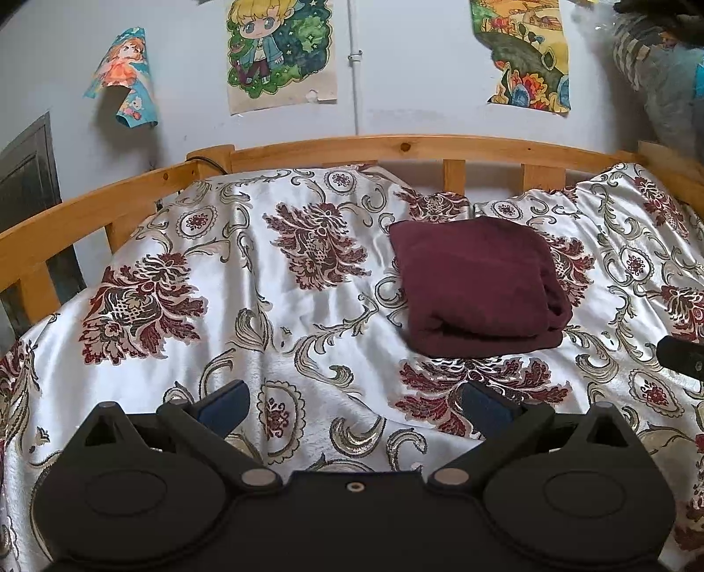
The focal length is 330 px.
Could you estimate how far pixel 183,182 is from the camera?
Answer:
approx. 57 cm
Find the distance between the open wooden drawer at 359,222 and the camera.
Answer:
no open wooden drawer in view
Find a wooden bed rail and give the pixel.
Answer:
396,148
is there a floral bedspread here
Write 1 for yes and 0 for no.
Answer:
1
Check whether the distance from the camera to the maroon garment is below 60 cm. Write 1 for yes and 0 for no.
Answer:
1
